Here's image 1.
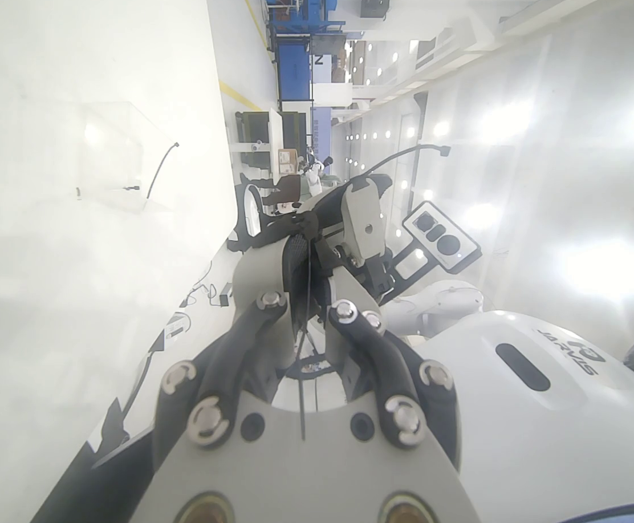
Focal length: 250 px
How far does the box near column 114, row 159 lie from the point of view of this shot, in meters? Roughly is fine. Approximately 0.3 meters.
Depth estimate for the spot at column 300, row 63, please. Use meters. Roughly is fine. Approximately 5.2 meters.
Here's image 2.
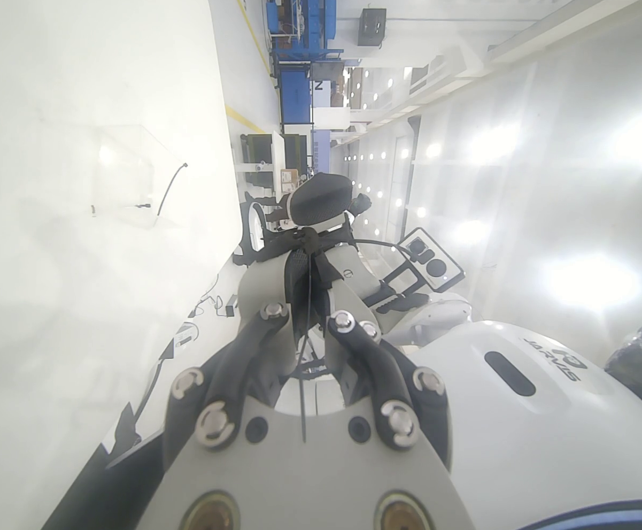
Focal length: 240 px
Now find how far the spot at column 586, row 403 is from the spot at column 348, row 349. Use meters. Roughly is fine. Approximately 0.4 meters.
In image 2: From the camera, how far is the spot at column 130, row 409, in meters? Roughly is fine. Approximately 0.7 meters.
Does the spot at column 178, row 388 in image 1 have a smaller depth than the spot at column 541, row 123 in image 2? Yes.
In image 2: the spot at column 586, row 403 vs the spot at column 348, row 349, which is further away The spot at column 586, row 403.
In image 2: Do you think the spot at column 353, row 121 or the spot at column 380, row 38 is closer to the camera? The spot at column 380, row 38.
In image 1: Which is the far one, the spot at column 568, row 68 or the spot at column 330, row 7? The spot at column 330, row 7.
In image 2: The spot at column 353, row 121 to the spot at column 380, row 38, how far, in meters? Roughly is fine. Approximately 2.0 meters.
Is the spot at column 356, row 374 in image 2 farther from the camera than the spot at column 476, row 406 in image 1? No.
